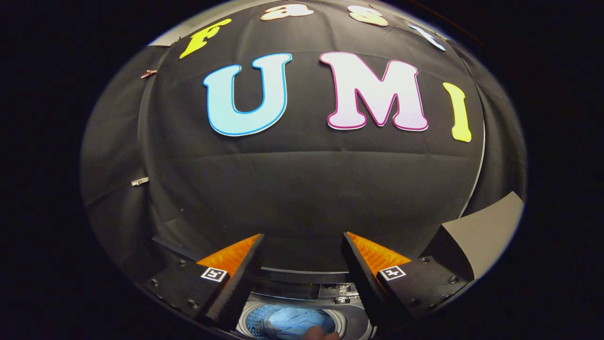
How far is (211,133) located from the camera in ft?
1.395

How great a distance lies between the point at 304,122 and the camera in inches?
16.35

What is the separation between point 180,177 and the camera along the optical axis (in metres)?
0.486

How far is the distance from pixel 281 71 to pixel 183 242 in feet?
3.574

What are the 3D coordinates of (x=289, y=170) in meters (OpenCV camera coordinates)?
(-0.050, -0.019, 0.464)

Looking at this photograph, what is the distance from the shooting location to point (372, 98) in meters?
0.379

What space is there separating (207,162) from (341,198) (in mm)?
482

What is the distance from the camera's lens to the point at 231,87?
0.370 meters

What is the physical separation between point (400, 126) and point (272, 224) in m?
0.587

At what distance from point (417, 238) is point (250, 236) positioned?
2.532 feet

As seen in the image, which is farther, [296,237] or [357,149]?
[296,237]

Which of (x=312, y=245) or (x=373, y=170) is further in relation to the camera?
(x=312, y=245)

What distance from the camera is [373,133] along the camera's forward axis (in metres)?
0.417

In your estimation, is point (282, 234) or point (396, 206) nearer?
point (396, 206)

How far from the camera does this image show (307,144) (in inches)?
17.22

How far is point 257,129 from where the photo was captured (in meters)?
0.421

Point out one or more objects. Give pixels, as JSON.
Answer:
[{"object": "washing machine", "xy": [351, 318]}]

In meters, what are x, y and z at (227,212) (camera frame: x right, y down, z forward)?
(-0.302, 0.158, 0.526)
